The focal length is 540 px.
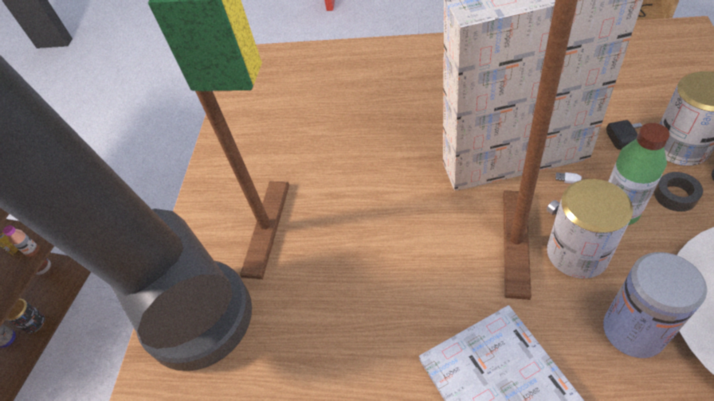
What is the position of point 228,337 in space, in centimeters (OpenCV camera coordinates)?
(-15.2, 16.2, 63.1)

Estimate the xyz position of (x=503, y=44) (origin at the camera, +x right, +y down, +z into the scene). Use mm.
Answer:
(156, -167, 572)

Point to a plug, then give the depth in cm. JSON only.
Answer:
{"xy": [622, 133], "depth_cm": 75.7}

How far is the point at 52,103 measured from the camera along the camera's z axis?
2.503 meters

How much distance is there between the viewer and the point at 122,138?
2.295 metres

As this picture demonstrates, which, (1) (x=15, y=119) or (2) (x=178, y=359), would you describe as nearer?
(1) (x=15, y=119)

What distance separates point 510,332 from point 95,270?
1.455 feet

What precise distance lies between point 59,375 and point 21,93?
5.223 ft

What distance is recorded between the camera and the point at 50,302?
5.973 ft

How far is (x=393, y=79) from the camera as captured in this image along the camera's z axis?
3.019 feet

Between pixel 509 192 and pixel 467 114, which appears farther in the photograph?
pixel 509 192

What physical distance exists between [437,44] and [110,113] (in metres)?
1.914

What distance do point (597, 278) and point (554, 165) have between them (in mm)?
180

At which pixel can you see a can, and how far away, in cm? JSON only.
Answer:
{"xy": [653, 304], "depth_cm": 50.3}

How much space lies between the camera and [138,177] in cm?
214.2

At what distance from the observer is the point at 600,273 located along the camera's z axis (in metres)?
0.649

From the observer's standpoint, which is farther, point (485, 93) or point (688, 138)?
point (688, 138)

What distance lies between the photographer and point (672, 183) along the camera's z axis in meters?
0.714

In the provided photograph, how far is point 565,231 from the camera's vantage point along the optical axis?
60.5 centimetres
